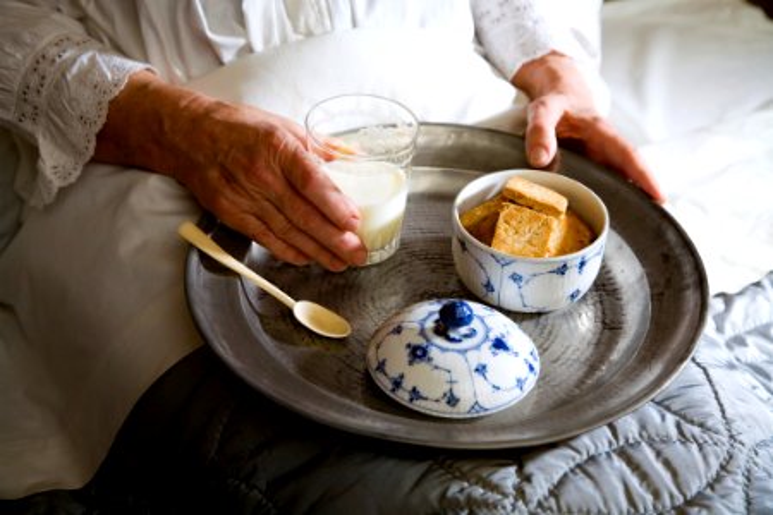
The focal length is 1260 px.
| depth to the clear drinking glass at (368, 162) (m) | 0.854 |
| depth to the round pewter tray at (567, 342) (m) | 0.808 |
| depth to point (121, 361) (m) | 0.814 |
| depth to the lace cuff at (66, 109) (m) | 0.890 |
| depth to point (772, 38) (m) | 1.230 |
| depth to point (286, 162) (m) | 0.824 |
